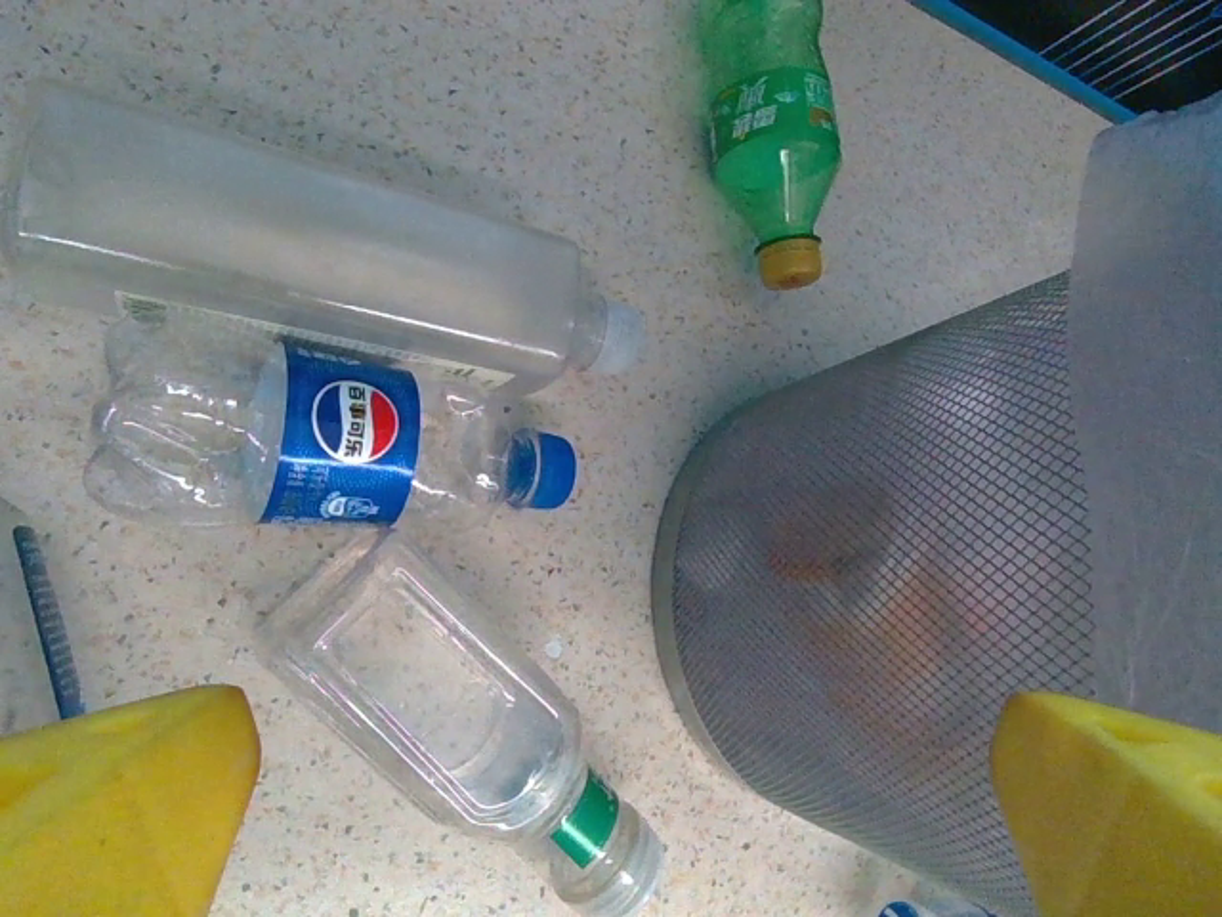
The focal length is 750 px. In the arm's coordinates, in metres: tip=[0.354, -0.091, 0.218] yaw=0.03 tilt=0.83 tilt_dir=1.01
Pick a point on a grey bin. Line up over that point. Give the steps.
Grey bin: pixel (860, 574)
Going straight down, the gripper lands at: (359, 653)
Gap right in the picture ≈ 0.140 m
Gap up in the picture ≈ 0.025 m
Picture right, in the arm's axes = (cos(yaw), sin(yaw)) = (cos(0.03), sin(0.03)) = (1.000, 0.030)
Picture up, in the arm's axes = (-sin(yaw), cos(yaw)) = (-0.030, 1.000)
Move = gap right · picture right + gap up · picture up = 0.140 · (1.000, 0.030) + 0.025 · (-0.030, 1.000) = (0.139, 0.029) m
Target = tip + move = (0.354, -0.091) + (0.139, 0.029) = (0.493, -0.062) m
Distance to move = √(0.139² + 0.029²) = 0.142 m
Lined up before moving (within 0.02 m)? 0.142 ≥ 0.02, so no
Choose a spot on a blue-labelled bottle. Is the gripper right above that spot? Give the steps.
Blue-labelled bottle: pixel (344, 430)
Going straight down, the gripper lands at: (359, 653)
Gap right in the picture ≈ -0.009 m
Gap up in the picture ≈ 0.066 m
Picture right, in the arm's axes = (cos(yaw), sin(yaw)) = (cos(0.03), sin(0.03)) = (1.000, 0.030)
Picture up, in the arm's axes = (-sin(yaw), cos(yaw)) = (-0.030, 1.000)
Move = gap right · picture right + gap up · picture up = -0.009 · (1.000, 0.030) + 0.066 · (-0.030, 1.000) = (-0.011, 0.066) m
Target = tip + move = (0.354, -0.091) + (-0.011, 0.066) = (0.343, -0.025) m
Distance to move = √((-0.011)² + 0.066²) = 0.067 m
Lined up (within 0.02 m)? 0.067 ≥ 0.02, so no
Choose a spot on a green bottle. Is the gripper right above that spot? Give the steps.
Green bottle: pixel (774, 115)
Going straight down, the gripper lands at: (359, 653)
Gap right in the picture ≈ 0.169 m
Gap up in the picture ≈ 0.237 m
Picture right, in the arm's axes = (cos(yaw), sin(yaw)) = (cos(0.03), sin(0.03)) = (1.000, 0.030)
Picture up, in the arm's axes = (-sin(yaw), cos(yaw)) = (-0.030, 1.000)
Move = gap right · picture right + gap up · picture up = 0.169 · (1.000, 0.030) + 0.237 · (-0.030, 1.000) = (0.162, 0.242) m
Target = tip + move = (0.354, -0.091) + (0.162, 0.242) = (0.516, 0.151) m
Distance to move = √(0.162² + 0.242²) = 0.291 m
Lined up (within 0.02 m)? 0.291 ≥ 0.02, so no
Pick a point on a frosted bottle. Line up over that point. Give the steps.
Frosted bottle: pixel (287, 239)
Going straight down, the gripper lands at: (359, 653)
Gap right in the picture ≈ -0.030 m
Gap up in the picture ≈ 0.124 m
Picture right, in the arm's axes = (cos(yaw), sin(yaw)) = (cos(0.03), sin(0.03)) = (1.000, 0.030)
Picture up, in the arm's axes = (-sin(yaw), cos(yaw)) = (-0.030, 1.000)
Move = gap right · picture right + gap up · picture up = -0.030 · (1.000, 0.030) + 0.124 · (-0.030, 1.000) = (-0.034, 0.123) m
Target = tip + move = (0.354, -0.091) + (-0.034, 0.123) = (0.320, 0.032) m
Distance to move = √((-0.034)² + 0.123²) = 0.128 m
Lined up before moving (within 0.02 m)? 0.128 ≥ 0.02, so no
